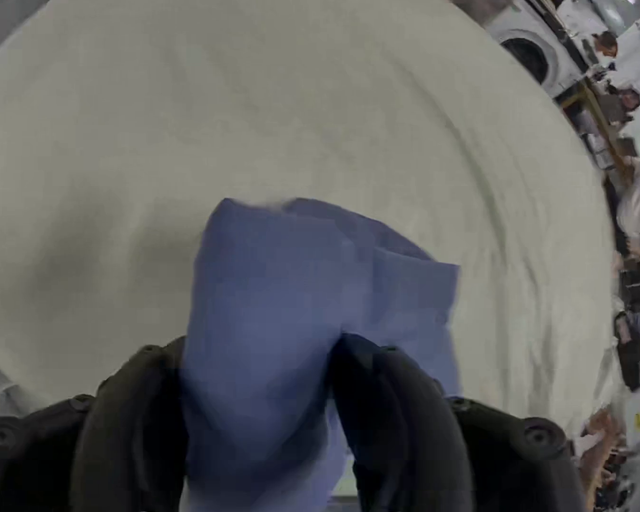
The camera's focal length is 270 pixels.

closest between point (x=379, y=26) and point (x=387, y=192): point (x=387, y=192)
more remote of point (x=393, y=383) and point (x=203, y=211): point (x=203, y=211)
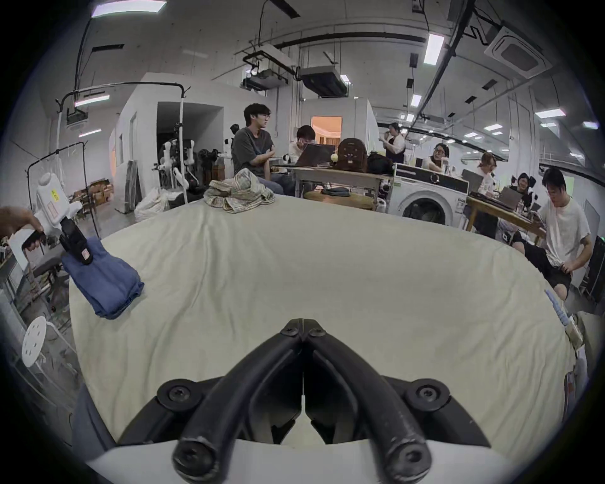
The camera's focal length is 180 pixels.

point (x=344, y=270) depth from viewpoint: 39.5 cm
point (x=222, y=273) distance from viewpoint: 35.8 cm
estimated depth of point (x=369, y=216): 79.9 cm
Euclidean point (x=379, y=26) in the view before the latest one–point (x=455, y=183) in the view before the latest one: 26.1 cm
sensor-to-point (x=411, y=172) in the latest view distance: 103.3 cm
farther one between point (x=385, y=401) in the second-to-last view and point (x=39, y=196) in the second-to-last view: point (x=39, y=196) in the second-to-last view
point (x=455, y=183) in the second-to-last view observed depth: 29.2 cm
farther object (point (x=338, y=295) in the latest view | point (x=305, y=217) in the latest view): point (x=305, y=217) in the latest view
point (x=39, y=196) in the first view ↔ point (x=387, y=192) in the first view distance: 29.7 cm
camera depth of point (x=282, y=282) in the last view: 34.9 cm
